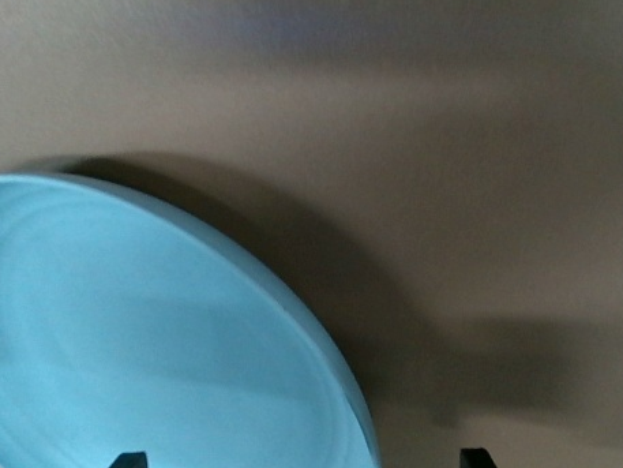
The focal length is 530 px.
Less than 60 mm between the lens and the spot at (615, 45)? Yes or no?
no
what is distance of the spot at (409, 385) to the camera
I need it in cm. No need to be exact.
around 18 cm
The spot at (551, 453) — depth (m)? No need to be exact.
around 0.17 m
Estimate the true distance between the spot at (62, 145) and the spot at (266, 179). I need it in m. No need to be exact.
around 0.08 m
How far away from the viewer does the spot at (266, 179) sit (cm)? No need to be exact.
around 16 cm
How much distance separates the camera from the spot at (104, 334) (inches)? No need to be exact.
around 9 in
